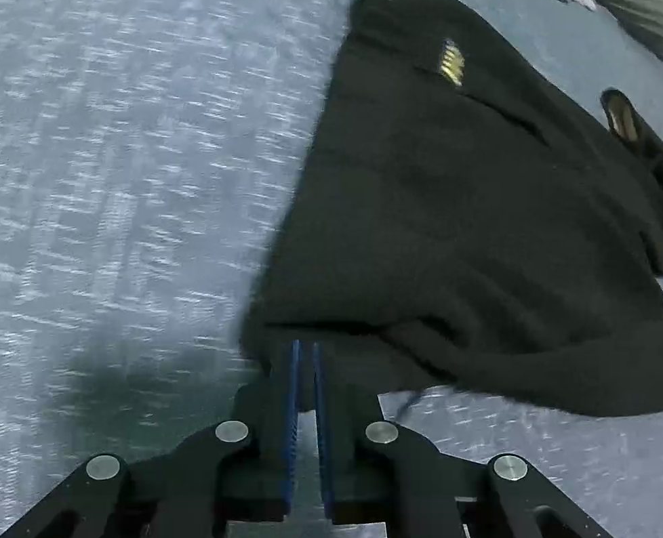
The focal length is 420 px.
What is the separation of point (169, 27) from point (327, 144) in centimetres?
11.5

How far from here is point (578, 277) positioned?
269 mm

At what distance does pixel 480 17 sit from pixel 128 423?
1.138 ft

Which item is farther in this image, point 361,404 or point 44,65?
point 44,65

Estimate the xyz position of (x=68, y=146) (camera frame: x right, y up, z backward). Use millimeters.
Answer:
(-120, 54, -157)

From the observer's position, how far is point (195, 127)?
191 mm

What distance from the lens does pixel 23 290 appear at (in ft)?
0.44

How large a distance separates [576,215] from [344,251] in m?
0.21

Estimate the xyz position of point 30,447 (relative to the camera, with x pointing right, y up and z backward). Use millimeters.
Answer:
(-112, -72, -118)

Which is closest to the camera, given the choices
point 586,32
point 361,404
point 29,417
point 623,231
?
point 361,404

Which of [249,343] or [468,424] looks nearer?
[249,343]

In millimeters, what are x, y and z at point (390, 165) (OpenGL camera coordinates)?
(33, 56, -223)

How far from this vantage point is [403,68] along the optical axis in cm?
24.3

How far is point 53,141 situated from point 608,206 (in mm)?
405

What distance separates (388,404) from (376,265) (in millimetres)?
69

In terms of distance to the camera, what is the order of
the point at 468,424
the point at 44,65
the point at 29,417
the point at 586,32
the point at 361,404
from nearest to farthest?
the point at 361,404
the point at 29,417
the point at 44,65
the point at 468,424
the point at 586,32

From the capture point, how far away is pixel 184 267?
0.17m

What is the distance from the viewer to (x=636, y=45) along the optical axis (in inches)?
30.24

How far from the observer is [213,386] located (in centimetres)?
16.5

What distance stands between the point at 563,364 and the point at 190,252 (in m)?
0.23

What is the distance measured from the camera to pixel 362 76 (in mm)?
234

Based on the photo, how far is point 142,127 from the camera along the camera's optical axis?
0.581ft

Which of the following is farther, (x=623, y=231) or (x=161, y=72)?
(x=623, y=231)
